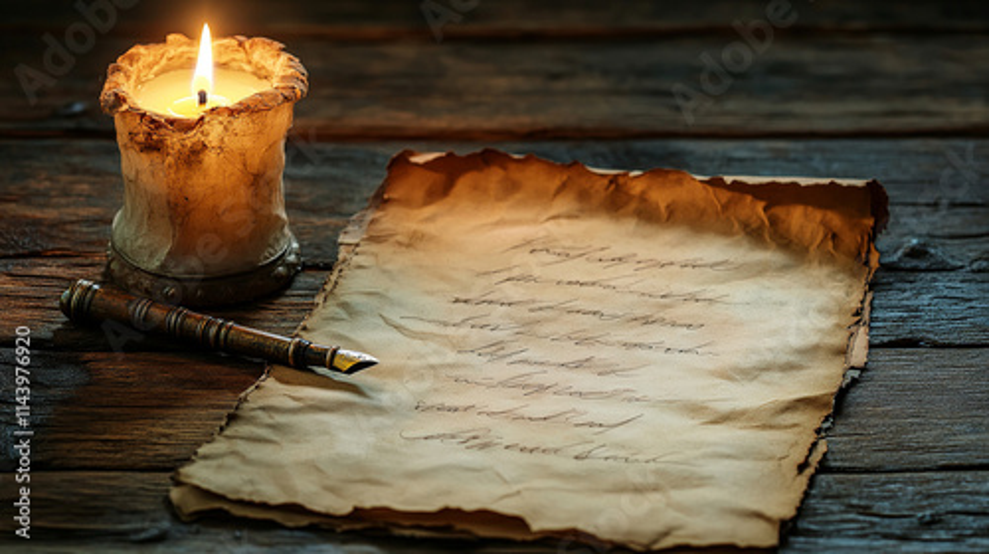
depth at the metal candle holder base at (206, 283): 75.6 cm.
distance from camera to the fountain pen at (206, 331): 72.3 cm.
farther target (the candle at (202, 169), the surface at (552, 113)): The surface at (552, 113).
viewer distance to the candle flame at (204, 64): 75.7 cm.
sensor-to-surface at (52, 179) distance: 87.1 cm.
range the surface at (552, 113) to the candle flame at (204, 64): 26.3 cm.
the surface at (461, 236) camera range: 81.1 cm.
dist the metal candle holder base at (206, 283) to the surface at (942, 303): 32.8 cm.
